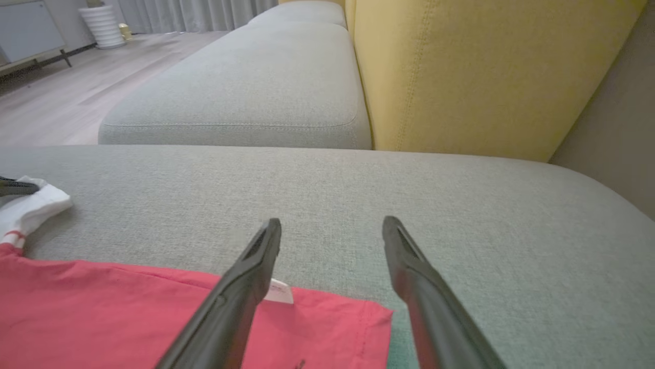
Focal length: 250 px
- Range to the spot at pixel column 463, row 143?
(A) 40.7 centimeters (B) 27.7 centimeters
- (A)
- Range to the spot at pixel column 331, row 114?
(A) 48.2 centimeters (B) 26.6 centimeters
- (A)
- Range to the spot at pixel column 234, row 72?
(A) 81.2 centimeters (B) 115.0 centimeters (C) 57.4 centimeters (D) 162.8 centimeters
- (C)
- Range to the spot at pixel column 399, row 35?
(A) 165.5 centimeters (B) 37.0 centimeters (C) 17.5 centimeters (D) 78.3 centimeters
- (B)
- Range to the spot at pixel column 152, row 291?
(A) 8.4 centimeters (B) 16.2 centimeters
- (B)
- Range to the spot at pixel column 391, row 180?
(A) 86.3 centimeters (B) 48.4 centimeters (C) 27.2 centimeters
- (C)
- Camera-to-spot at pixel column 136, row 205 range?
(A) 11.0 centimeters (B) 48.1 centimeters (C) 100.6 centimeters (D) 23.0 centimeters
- (D)
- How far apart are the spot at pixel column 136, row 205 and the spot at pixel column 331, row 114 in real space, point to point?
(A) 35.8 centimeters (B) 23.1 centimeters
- (A)
